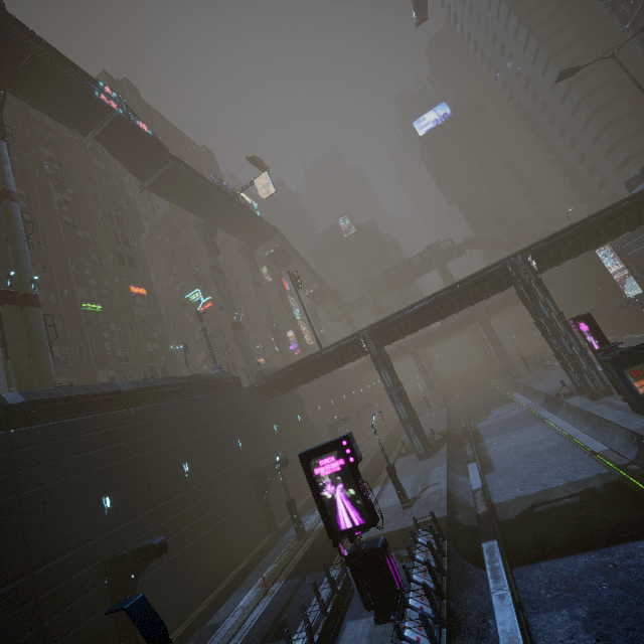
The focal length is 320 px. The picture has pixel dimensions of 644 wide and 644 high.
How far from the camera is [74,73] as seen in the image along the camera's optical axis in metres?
28.1

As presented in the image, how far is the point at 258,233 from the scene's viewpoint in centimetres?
5566

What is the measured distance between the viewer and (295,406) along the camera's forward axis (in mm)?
38500

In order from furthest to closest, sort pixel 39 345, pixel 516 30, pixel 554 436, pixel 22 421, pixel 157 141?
pixel 516 30
pixel 157 141
pixel 554 436
pixel 39 345
pixel 22 421

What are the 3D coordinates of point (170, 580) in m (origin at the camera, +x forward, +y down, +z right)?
(17.72, 14.20, -8.33)

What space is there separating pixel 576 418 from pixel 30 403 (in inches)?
1349

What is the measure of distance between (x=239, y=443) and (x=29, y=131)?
4165cm

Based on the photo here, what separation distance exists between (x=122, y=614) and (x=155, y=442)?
27.0ft

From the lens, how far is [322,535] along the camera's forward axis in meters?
20.6

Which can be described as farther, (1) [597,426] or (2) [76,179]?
(2) [76,179]

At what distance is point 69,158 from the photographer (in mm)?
40938

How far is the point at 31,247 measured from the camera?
31453 millimetres

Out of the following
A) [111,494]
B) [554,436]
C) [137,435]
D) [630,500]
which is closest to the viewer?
[630,500]

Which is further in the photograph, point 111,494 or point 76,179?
point 76,179

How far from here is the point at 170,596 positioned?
17359 mm

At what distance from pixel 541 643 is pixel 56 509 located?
763 inches

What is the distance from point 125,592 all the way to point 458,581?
1462 centimetres

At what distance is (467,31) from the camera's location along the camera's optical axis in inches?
2788

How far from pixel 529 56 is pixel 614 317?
4763 cm

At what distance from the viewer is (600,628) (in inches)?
351

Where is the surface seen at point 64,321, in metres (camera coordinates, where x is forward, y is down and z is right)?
(30.41, -0.05, -24.28)

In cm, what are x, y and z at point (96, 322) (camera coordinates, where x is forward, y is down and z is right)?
(3189, 5, -2237)

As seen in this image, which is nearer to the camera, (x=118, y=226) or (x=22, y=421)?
(x=22, y=421)
